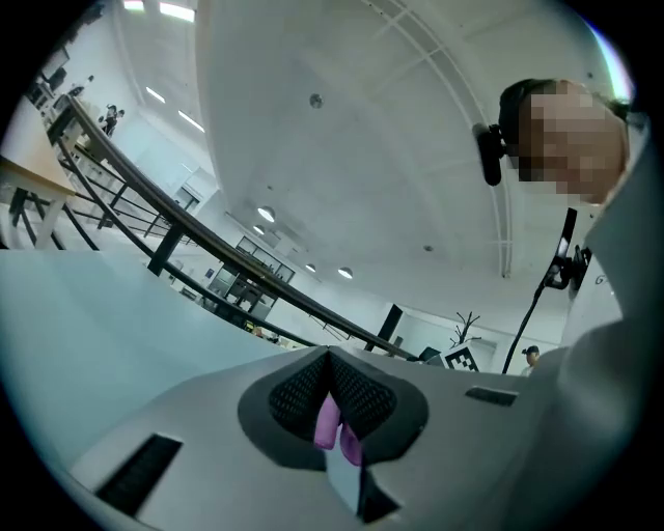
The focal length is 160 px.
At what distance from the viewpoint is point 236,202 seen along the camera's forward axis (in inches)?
186.90

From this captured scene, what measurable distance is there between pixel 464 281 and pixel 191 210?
24.380 ft

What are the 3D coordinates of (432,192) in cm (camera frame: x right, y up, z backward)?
(169.4, 123.8, -223.0)

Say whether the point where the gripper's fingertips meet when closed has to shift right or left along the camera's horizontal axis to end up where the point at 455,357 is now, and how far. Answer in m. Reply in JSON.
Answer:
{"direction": "right", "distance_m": 0.161}

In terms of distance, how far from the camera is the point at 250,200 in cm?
464.8

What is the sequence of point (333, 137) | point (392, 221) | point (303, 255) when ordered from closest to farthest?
1. point (333, 137)
2. point (392, 221)
3. point (303, 255)

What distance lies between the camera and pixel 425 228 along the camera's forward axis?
9.413 ft

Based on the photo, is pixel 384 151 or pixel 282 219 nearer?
pixel 384 151

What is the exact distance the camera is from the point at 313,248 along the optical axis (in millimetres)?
5672

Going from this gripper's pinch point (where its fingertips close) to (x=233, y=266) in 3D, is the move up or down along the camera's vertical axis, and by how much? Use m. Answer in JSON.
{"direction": "up", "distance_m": 0.054}

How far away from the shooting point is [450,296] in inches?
136.59

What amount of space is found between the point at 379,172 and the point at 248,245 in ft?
18.629

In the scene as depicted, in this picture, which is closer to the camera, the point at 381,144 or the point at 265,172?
the point at 381,144

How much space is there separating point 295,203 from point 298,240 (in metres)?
1.813

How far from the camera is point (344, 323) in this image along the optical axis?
0.956 meters

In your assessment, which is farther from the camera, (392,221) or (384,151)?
(392,221)

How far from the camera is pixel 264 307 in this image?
6.764 metres

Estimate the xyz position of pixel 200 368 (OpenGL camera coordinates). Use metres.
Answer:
(-0.282, -0.223, -0.246)

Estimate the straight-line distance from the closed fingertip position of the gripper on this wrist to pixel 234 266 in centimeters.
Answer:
67.4

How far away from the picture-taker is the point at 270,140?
2.538m

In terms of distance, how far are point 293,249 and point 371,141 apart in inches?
190.64

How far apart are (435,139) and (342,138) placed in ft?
4.579

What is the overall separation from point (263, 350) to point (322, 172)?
324.6cm

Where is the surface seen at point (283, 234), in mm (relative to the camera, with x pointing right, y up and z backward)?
(-1822, 1211, -5888)

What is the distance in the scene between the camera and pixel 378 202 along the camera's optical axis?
2952mm

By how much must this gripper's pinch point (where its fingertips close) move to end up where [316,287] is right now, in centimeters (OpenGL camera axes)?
(-65.4, -95.5, -711.7)

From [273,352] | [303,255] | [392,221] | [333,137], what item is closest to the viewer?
[273,352]
